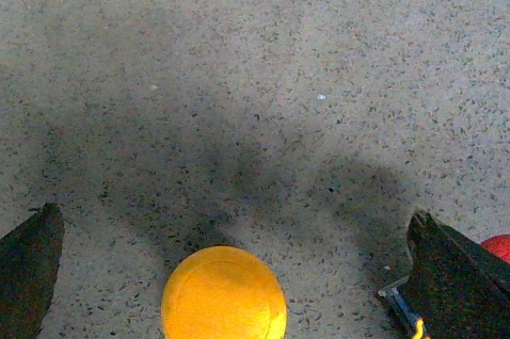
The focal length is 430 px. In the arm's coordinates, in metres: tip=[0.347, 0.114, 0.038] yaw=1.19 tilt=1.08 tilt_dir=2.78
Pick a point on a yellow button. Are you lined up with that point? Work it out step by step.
Yellow button: at (224, 311)
Going straight down, the gripper lands at: (223, 261)
Error right in the picture: about 0.001 m
Error up in the picture: about -0.015 m
Picture right, in the arm's axes = (cos(yaw), sin(yaw)) = (cos(1.19), sin(1.19)) = (0.372, 0.928)
Picture up, in the arm's axes = (-sin(yaw), cos(yaw)) = (-0.928, 0.372)
Move = error right * picture right + error up * picture up = 0.001 * (0.372, 0.928) + (-0.015) * (-0.928, 0.372) = (0.014, -0.005) m
Target = tip + move = (0.347, 0.114) + (0.014, -0.005) = (0.361, 0.109) m
Length of the move = sqrt(0.014^2 + (-0.005)^2) = 0.015 m
Lined up (within 0.02 m)? 0.015 < 0.02, so yes
